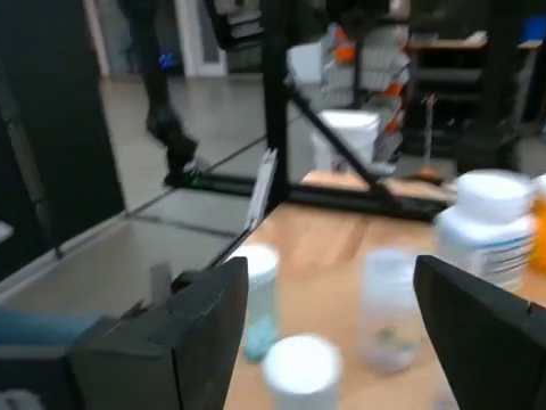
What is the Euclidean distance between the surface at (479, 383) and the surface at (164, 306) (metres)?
Close to 0.066 metres.
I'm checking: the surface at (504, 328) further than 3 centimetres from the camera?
yes
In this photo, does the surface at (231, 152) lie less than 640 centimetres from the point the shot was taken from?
yes
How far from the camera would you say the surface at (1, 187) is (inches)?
The camera is 72.2 inches from the surface at (1, 187).
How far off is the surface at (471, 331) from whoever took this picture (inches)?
2.9 inches.
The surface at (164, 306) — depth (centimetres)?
Around 7.4 centimetres.
